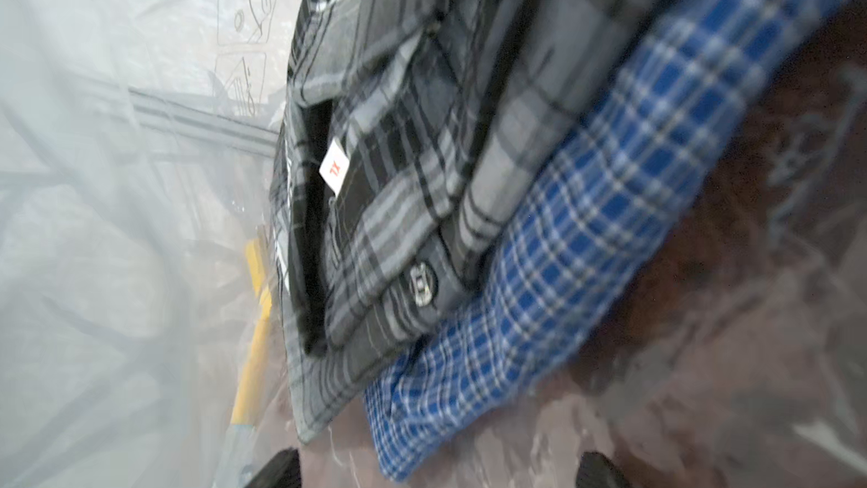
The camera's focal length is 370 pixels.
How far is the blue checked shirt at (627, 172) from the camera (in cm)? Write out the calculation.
Actual span ≈ 2.2 cm
Opposite edges: (576, 129), (680, 216)
Span in the image = √((680 - 576)² + (216 - 129)²) = 136 px
Distance = focal length · actual span / span in the image = 370 · 2.2 / 136 = 6.0 cm
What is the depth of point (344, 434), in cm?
23.6
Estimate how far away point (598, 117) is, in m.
0.065
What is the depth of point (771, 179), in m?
0.076
